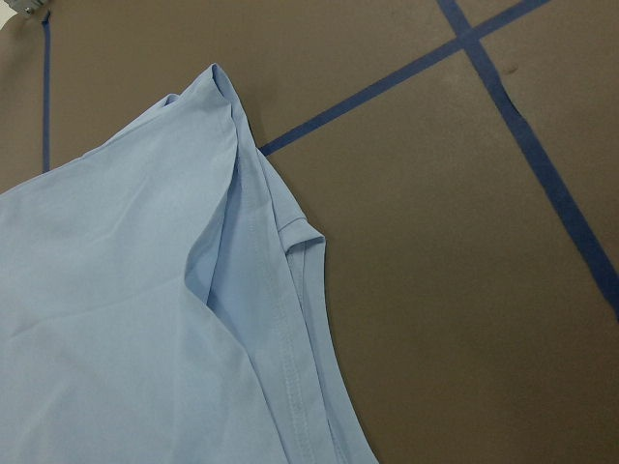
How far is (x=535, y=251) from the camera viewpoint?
0.23m

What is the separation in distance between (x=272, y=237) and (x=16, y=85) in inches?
17.59

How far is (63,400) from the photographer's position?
0.34 metres

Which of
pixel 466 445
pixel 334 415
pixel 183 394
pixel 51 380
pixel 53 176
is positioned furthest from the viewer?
pixel 53 176

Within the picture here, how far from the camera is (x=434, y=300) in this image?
24.5cm

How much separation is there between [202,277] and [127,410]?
0.11 m

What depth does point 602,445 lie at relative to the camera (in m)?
0.19

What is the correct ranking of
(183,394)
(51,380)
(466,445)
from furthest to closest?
(51,380), (183,394), (466,445)

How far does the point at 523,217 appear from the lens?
0.24m

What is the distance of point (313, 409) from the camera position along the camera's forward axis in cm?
25.3

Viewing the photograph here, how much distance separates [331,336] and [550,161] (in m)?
0.15

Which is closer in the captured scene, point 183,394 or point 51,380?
point 183,394

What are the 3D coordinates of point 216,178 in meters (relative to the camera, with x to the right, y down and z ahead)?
(-0.072, -0.040, 0.342)

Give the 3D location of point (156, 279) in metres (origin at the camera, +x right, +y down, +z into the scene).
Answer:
(-0.117, 0.037, 0.338)

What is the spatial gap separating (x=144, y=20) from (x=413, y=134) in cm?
33.3

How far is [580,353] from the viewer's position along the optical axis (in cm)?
20.8

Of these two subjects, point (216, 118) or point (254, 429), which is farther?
point (216, 118)

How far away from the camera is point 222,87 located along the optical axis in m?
0.36

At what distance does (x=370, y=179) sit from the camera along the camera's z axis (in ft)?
0.93

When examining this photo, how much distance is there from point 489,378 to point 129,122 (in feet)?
1.21

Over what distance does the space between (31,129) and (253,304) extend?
1.225ft

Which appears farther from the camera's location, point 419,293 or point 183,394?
point 183,394

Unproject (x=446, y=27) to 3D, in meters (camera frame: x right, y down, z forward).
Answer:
(0.089, -0.134, 0.294)
